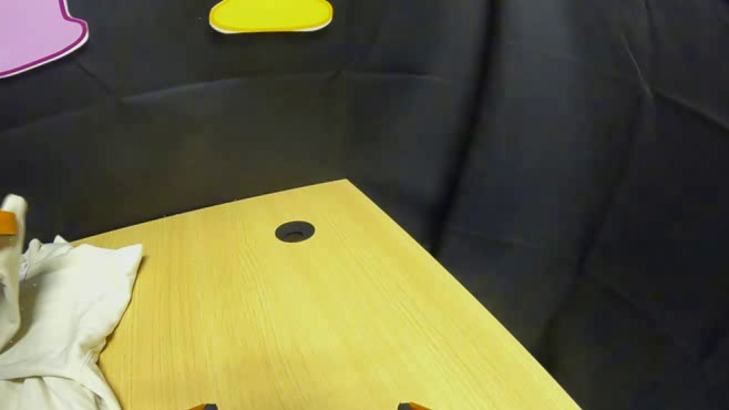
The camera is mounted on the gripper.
Operator: Can you tell me which is farther away, the surface at <440, 154> or the surface at <411, 315>?
Robot: surface at <440, 154>
Operator: Can you tell me which is farther away, the surface at <274, 44> or the surface at <563, 339>?
Robot: surface at <563, 339>
Operator: Give me the depth of the surface at <561, 102>. I need it in cm. Leave out the unit.
Robot: 50.6
Operator: Depth to the surface at <576, 123>, please. I need it in cm. Leave out the unit.
Robot: 50.0
Operator: Can you tell how far the surface at <370, 105> is from the camera (cm)? Leave out the unit.
Robot: 57.5
Operator: Any idea how far the surface at <274, 44> is from the surface at <561, 102> (cm)? Leave out the unit.
Robot: 45.3
Operator: Estimate the true distance between the surface at <576, 123> and the surface at <440, 154>. I need it in cm. Leave out the unit.
Robot: 26.6
